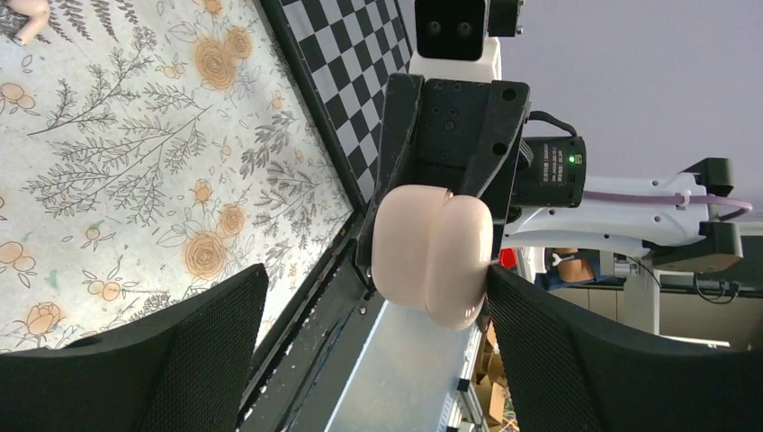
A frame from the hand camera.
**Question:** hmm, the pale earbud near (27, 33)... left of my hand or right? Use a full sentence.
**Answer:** Relative to the gripper, the pale earbud near (27, 33) is on the left.

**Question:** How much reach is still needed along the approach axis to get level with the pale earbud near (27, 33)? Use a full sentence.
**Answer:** Projected onto the approach axis, the distance from the fingertips to the pale earbud near (27, 33) comes to 15.3 centimeters.

